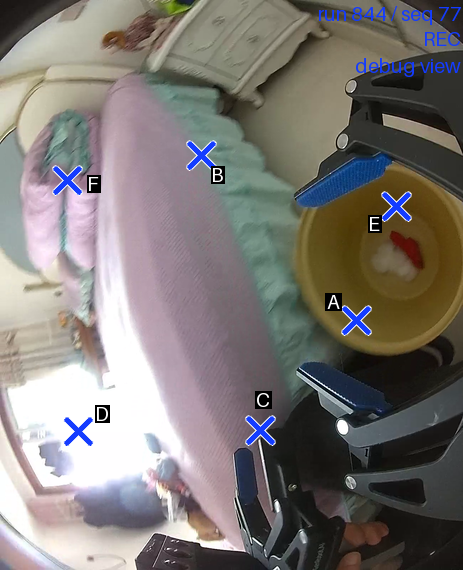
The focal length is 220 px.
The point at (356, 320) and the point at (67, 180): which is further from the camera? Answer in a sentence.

The point at (67, 180) is farther.

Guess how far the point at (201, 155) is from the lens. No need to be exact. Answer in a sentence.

I'd say 40cm.

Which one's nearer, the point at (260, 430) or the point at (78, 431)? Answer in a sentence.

The closer one is the point at (260, 430).

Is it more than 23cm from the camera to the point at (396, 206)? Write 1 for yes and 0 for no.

1

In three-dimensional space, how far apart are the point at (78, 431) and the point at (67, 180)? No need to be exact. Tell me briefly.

Around 287cm, point to point.

